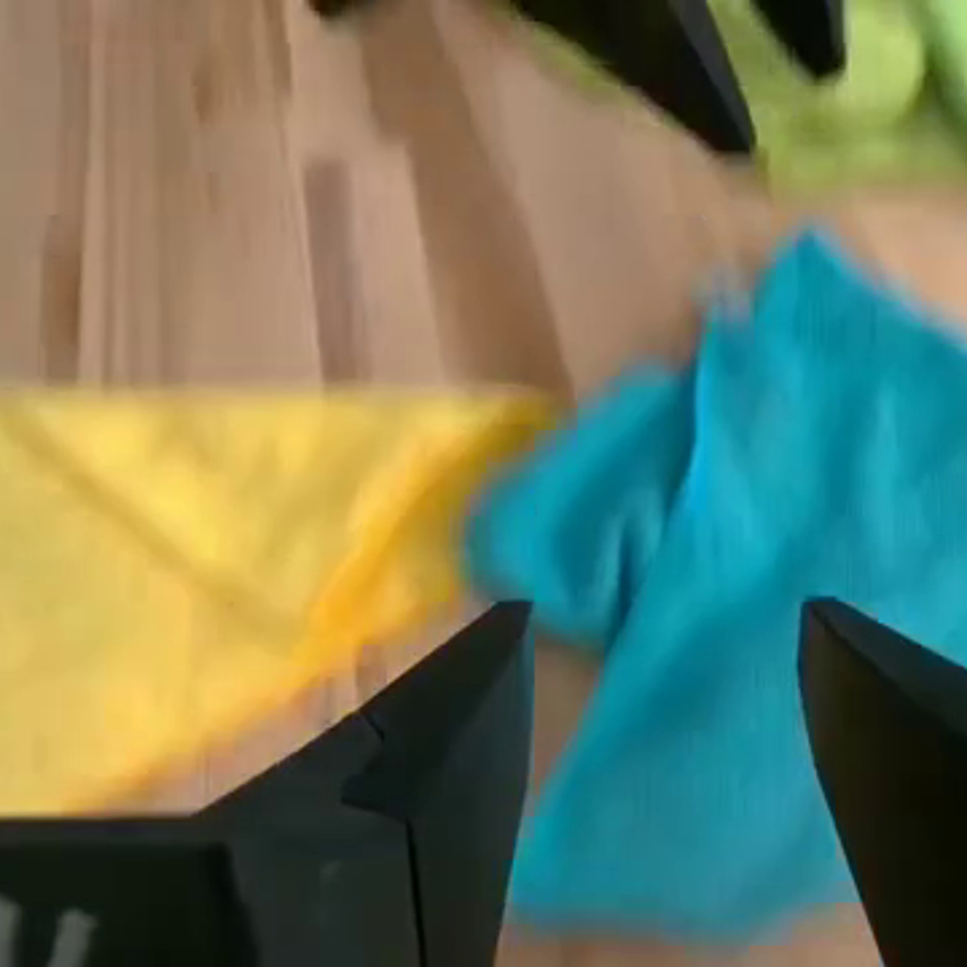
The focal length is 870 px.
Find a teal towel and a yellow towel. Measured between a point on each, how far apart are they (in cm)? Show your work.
Teal towel: pixel (850, 466), depth ≈ 29.6 cm
Yellow towel: pixel (114, 562), depth ≈ 28.2 cm
Offset in the image plane ≈ 24.5 cm
Depth offset = 29.6 − 28.2 = 1.4 cm
Distance = √(offset in the image plane² + depth offset²) = √(24.5² + 1.4²) = 24.5 cm
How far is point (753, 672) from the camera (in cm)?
26.2
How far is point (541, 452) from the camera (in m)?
0.295
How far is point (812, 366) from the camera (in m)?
0.313
